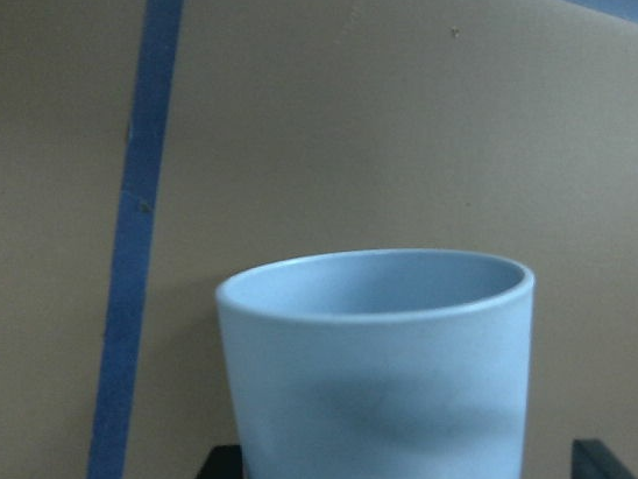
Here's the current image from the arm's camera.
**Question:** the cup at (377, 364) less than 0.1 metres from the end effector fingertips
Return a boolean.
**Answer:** true

